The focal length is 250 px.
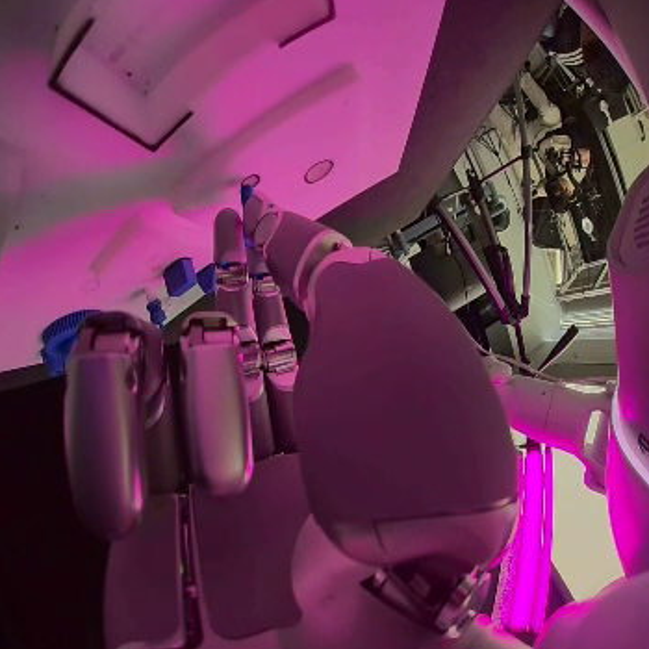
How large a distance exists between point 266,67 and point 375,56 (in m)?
0.058

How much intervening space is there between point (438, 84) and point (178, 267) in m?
0.220

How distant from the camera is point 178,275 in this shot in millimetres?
163

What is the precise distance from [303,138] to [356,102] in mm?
36

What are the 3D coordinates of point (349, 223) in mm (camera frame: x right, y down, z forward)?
(36, -115, 343)

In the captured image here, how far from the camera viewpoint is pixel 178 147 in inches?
3.42

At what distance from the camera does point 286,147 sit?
123 mm

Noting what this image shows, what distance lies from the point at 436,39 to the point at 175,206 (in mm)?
168

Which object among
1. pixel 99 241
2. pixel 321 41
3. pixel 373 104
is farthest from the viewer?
pixel 373 104

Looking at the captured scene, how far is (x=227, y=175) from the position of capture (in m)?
0.118

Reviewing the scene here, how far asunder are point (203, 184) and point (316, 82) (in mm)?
71

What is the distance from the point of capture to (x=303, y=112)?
104mm

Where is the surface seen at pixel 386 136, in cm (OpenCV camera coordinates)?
(5.0, -11.8, 17.1)

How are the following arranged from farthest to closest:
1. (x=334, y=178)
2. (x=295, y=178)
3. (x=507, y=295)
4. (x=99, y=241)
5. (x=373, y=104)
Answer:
(x=507, y=295) → (x=334, y=178) → (x=295, y=178) → (x=373, y=104) → (x=99, y=241)

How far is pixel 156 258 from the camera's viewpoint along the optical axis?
0.481 ft

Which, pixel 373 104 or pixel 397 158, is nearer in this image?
pixel 373 104

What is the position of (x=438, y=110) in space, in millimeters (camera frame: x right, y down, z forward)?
(100, -145, 170)

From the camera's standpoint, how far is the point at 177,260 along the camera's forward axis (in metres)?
0.163

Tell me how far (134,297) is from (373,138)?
229 millimetres

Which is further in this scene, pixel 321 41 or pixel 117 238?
pixel 117 238

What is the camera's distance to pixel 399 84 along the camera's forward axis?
0.395 feet

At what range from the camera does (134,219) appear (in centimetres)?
10.5

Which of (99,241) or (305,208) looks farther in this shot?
(305,208)
